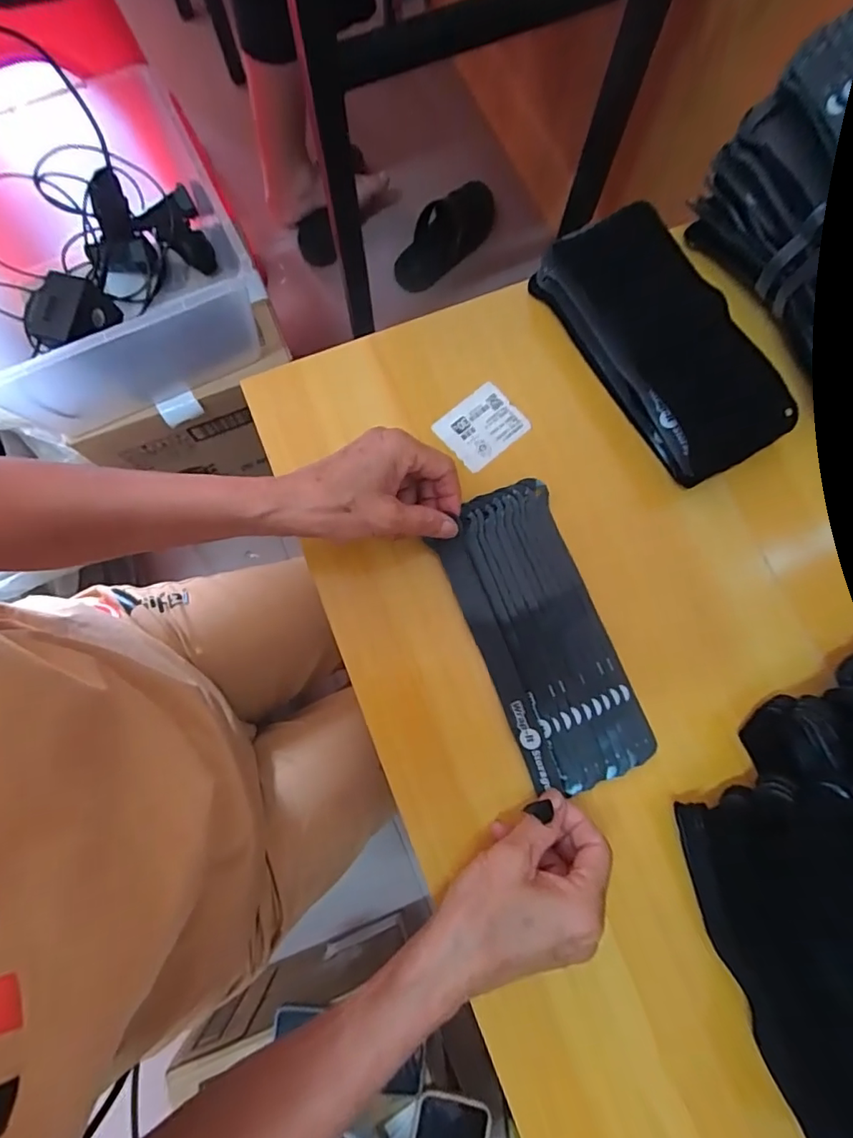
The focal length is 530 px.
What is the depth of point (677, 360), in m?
0.361
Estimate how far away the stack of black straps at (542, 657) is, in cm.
35.9
